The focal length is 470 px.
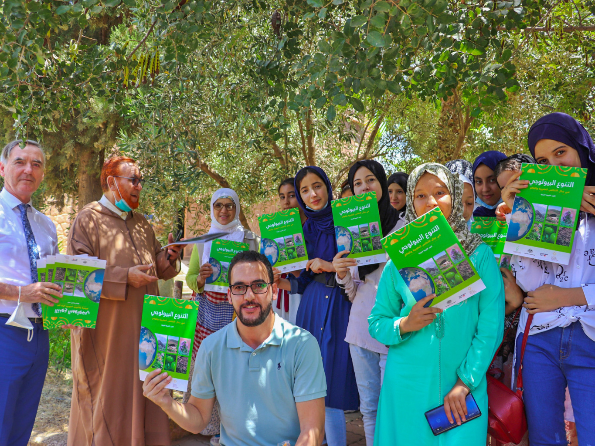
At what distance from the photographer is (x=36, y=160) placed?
3.63m

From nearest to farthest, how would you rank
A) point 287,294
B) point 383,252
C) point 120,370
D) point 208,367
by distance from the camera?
point 208,367 → point 383,252 → point 120,370 → point 287,294

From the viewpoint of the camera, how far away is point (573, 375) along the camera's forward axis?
2223 mm

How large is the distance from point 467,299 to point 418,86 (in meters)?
2.97

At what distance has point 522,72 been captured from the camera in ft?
19.3

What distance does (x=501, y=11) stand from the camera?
2.91 metres

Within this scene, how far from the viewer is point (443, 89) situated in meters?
3.59

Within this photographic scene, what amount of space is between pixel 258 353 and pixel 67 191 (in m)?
7.16

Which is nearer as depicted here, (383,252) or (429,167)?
(429,167)

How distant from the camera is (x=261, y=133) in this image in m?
5.40

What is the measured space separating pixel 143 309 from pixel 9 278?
1.80m

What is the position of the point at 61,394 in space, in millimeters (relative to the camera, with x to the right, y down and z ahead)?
(-2889, 2097, 5711)

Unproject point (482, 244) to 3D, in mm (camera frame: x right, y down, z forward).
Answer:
(990, 115, 2492)

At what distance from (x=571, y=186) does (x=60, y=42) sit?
6649 mm

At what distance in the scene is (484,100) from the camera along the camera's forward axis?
3311mm

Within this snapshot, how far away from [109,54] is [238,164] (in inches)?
109

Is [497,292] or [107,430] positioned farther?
[107,430]

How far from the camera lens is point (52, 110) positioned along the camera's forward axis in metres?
3.70

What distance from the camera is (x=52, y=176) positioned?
7.87 m

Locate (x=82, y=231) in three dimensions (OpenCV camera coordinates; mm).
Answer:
(-1745, 65, 3793)

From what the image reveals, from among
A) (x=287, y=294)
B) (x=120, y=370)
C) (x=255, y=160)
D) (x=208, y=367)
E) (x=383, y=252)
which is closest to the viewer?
(x=208, y=367)

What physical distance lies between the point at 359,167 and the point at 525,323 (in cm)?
181

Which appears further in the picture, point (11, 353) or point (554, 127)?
point (11, 353)
